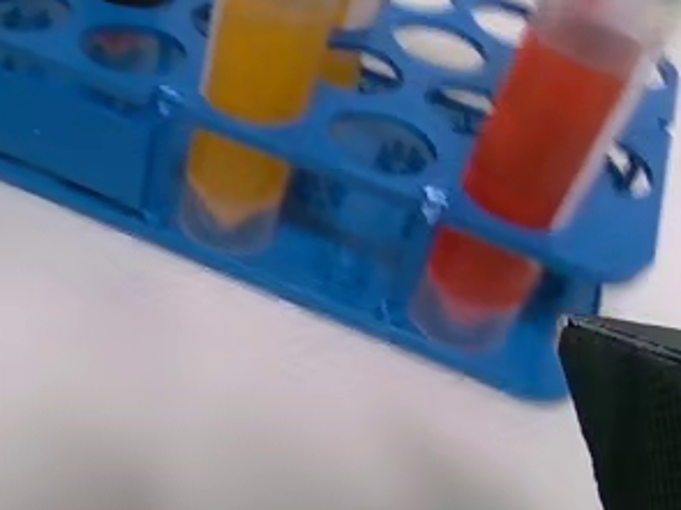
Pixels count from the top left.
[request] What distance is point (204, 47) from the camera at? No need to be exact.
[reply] Its depth is about 0.25 m.
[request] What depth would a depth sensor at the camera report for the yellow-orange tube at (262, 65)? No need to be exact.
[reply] About 0.22 m from the camera.
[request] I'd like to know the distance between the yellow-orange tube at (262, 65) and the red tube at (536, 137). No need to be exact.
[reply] The distance is about 0.06 m.
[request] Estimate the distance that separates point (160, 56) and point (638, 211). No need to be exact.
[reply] 0.13 m
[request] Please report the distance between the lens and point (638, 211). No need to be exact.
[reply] Depth: 0.24 m.
